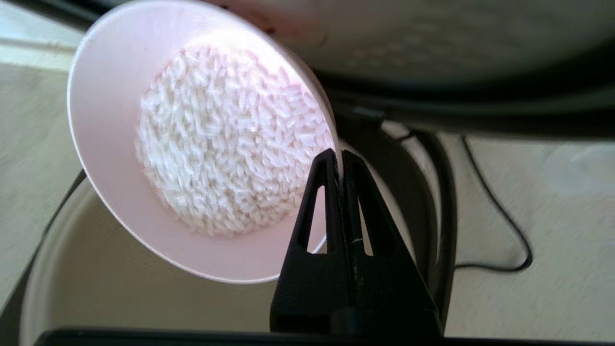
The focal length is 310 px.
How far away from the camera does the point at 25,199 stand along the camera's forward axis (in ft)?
1.260

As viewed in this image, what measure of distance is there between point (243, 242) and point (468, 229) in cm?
31.9

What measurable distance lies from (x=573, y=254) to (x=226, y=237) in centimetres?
42.0

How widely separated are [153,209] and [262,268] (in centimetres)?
7.3

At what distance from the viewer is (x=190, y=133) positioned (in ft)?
0.571

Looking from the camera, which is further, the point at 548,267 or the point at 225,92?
the point at 548,267

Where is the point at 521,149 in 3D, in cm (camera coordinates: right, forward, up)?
(29.6, 42.2, 3.6)

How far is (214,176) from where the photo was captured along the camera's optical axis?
0.574ft

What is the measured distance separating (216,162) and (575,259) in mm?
435

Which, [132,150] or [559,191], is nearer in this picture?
[132,150]

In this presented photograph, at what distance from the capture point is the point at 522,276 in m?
0.363

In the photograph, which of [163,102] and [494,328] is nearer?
[163,102]

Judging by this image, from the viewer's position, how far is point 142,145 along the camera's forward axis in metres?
0.180

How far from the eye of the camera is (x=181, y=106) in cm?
17.2

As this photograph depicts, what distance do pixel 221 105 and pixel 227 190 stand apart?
4.7 cm

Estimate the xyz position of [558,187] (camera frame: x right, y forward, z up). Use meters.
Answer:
(0.330, 0.401, -0.016)

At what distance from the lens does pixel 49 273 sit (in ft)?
0.619

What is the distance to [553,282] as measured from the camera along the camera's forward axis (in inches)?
14.12

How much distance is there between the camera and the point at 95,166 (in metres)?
0.164

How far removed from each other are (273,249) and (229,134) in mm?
67

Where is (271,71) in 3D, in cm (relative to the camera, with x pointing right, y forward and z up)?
(-1.8, 15.5, 5.2)
